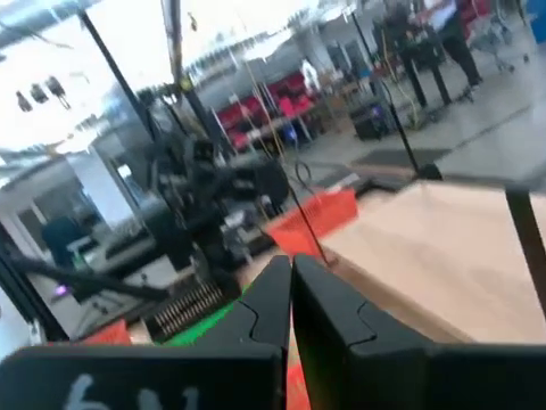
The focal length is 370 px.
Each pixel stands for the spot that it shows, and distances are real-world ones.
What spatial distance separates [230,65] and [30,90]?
188.9 cm

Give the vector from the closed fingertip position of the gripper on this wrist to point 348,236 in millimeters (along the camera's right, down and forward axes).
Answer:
(94, 23, 379)

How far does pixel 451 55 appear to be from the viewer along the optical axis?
14.174 feet

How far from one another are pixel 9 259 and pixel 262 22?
3625mm

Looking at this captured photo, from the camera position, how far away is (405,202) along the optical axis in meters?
0.50

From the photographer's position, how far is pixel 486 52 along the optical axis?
4409mm

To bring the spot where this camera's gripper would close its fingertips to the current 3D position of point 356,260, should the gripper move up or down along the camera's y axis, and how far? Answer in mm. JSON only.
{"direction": "down", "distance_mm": 46}

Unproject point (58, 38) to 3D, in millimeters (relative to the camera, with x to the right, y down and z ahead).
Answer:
(-1946, -1510, 3204)

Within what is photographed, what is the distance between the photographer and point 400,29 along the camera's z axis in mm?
4114

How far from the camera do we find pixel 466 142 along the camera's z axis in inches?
127.45

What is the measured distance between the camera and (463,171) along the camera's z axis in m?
2.77

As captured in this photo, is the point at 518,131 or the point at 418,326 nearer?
the point at 418,326

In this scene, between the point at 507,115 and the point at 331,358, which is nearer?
the point at 331,358

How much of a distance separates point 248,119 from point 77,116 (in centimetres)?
165.7

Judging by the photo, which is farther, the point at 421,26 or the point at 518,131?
the point at 421,26

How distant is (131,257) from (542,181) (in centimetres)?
227.5

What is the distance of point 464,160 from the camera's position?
9.681 feet

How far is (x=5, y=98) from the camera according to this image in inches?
125.26

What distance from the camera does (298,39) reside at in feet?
12.60

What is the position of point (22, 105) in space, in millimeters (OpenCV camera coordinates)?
(-2293, -908, 3212)

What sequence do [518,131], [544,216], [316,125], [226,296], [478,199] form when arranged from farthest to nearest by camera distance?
[316,125] → [518,131] → [226,296] → [478,199] → [544,216]

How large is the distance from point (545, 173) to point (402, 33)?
2570 millimetres

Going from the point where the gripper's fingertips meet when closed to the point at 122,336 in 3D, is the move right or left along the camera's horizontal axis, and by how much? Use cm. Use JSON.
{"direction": "left", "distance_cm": 26.8}

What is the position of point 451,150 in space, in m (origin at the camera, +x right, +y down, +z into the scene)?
(1.529, -0.464, 3.210)

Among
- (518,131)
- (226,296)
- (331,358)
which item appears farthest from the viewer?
(518,131)

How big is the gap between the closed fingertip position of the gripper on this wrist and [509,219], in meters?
0.34

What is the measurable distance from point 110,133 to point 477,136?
3355 millimetres
